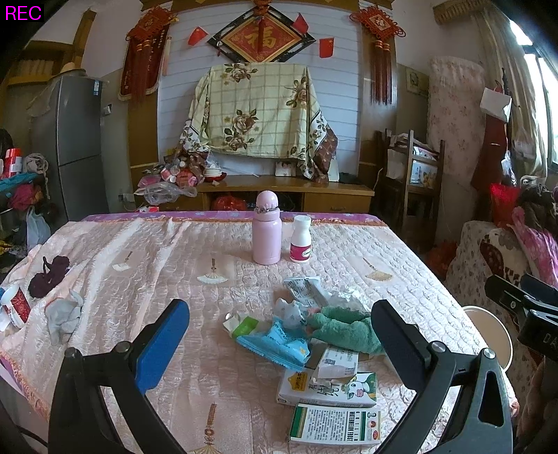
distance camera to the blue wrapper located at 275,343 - 22.8 centimetres
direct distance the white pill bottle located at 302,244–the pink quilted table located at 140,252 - 45.0 centimetres
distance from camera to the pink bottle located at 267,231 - 46.2 centimetres
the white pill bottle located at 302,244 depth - 49.3 centimetres
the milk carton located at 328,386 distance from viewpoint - 20.0 centimetres
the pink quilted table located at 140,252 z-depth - 51.8 centimetres
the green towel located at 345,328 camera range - 25.3 centimetres
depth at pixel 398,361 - 6.9 centimetres
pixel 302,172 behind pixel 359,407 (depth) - 144.7 centimetres
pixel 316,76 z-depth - 135.4 centimetres
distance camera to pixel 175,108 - 139.3 centimetres
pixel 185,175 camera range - 138.5 centimetres
